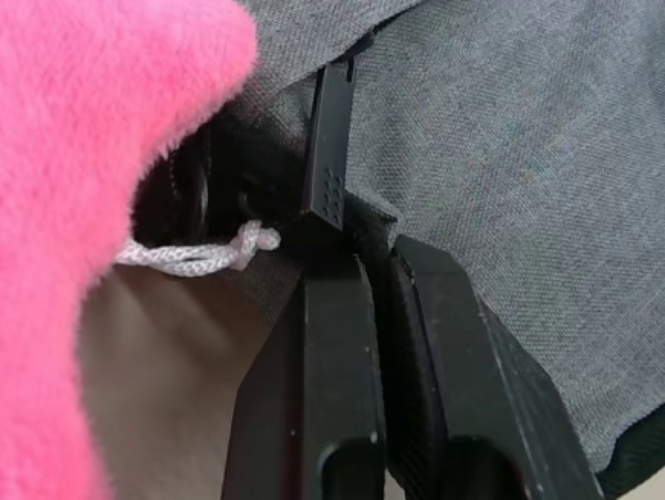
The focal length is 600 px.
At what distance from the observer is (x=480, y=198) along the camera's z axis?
108mm

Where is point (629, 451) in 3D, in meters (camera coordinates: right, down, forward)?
(0.058, 0.040, 0.121)

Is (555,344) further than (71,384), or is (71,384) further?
(555,344)

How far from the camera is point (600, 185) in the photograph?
12.1 centimetres

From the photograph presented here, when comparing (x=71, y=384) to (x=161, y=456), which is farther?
(x=161, y=456)

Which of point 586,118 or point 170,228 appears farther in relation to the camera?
point 586,118

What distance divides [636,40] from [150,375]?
13.3 centimetres

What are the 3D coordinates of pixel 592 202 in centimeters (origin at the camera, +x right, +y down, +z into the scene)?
(5.2, -1.0, 11.9)

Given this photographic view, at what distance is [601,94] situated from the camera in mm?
129

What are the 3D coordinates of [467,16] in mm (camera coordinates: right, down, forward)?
(26, -46, 115)

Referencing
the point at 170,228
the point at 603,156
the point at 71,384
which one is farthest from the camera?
the point at 603,156

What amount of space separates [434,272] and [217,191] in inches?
1.42

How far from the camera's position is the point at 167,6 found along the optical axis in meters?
0.070

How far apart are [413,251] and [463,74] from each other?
4.6 cm

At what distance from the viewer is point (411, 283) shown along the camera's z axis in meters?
0.076

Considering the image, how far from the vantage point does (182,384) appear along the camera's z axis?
4.20 inches

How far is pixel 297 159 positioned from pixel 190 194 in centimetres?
1.7

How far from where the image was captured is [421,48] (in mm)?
109

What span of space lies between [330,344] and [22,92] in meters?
0.040

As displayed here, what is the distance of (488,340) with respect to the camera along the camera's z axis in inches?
2.67

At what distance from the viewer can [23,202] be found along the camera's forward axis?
0.185 ft

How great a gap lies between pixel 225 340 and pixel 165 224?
0.101ft

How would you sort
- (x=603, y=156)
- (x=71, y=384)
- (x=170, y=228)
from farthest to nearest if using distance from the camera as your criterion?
(x=603, y=156) → (x=170, y=228) → (x=71, y=384)
